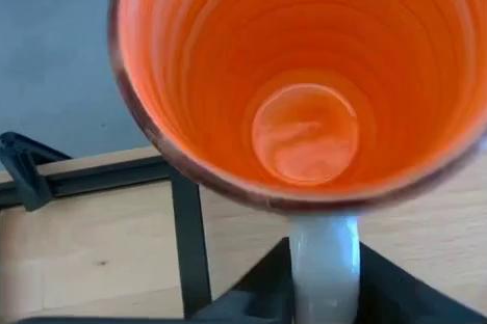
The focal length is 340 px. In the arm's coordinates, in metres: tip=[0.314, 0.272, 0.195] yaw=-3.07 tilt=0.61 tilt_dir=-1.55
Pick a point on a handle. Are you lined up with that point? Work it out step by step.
Handle: at (325, 242)
Spot straight below the gripper: (316, 248)
Error right in the image ~ -0.001 m
Error up in the image ~ -0.001 m
Image right, in the arm's axes = (cos(yaw), sin(yaw)) = (cos(-3.07), sin(-3.07)) = (-0.997, -0.072)
Image up, in the arm's axes = (-sin(yaw), cos(yaw)) = (0.072, -0.997)
Move = error right * image right + error up * image up = -0.001 * (-0.997, -0.072) + (-0.001) * (0.072, -0.997) = (0.001, 0.001) m
Goal = tip + move = (0.314, 0.272) + (0.001, 0.001) = (0.315, 0.273) m
Length of the move = sqrt(0.001**2 + 0.001**2) = 0.001 m
Lined up (within 0.02 m)? 0.001 < 0.02, so yes
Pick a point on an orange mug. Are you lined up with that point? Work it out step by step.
Orange mug: at (317, 104)
Spot straight below the gripper: (316, 248)
Error right in the image ~ 0.004 m
Error up in the image ~ 0.061 m
Image right, in the arm's axes = (cos(yaw), sin(yaw)) = (cos(-3.07), sin(-3.07)) = (-0.997, -0.072)
Image up, in the arm's axes = (-sin(yaw), cos(yaw)) = (0.072, -0.997)
Move = error right * image right + error up * image up = 0.004 * (-0.997, -0.072) + 0.061 * (0.072, -0.997) = (0.000, -0.061) m
Goal = tip + move = (0.314, 0.272) + (0.000, -0.061) = (0.314, 0.211) m
Length of the move = sqrt(0.000**2 + (-0.061)**2) = 0.061 m
Lined up (within 0.02 m)? 0.061 >= 0.02, so no
